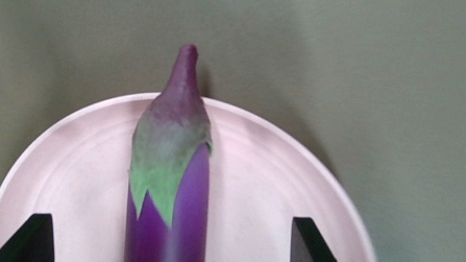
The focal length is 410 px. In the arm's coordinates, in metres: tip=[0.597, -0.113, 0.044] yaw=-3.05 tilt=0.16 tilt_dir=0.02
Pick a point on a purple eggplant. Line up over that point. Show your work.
Purple eggplant: pixel (168, 192)
Spot straight below the gripper: (172, 239)
Offset right in the image ≈ 0.000 m
Offset up in the image ≈ 0.021 m
Image right, in the arm's axes = (cos(yaw), sin(yaw)) = (cos(-3.05), sin(-3.05)) = (-0.996, -0.091)
Image up, in the arm's axes = (-sin(yaw), cos(yaw)) = (0.091, -0.996)
Move = offset right × image right + offset up × image up = 0.000 × (-0.996, -0.091) + 0.021 × (0.091, -0.996) = (0.002, -0.021) m
New position = tip + move = (0.597, -0.113) + (0.002, -0.021) = (0.599, -0.134) m
Length of the move = √(0.002² + (-0.021)²) = 0.021 m
Lined up to begin with (within 0.02 m)? 0.021 ≥ 0.02, so no
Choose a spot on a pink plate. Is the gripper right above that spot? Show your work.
Pink plate: pixel (71, 175)
Spot straight below the gripper: (172, 239)
Offset right in the image ≈ -0.064 m
Offset up in the image ≈ 0.012 m
Image right, in the arm's axes = (cos(yaw), sin(yaw)) = (cos(-3.05), sin(-3.05)) = (-0.996, -0.091)
Image up, in the arm's axes = (-sin(yaw), cos(yaw)) = (0.091, -0.996)
Move = offset right × image right + offset up × image up = -0.064 × (-0.996, -0.091) + 0.012 × (0.091, -0.996) = (0.065, -0.006) m
New position = tip + move = (0.597, -0.113) + (0.065, -0.006) = (0.662, -0.119) m
Length of the move = √(0.065² + (-0.006)²) = 0.065 m
Lined up (within 0.02 m)? 0.065 ≥ 0.02, so no
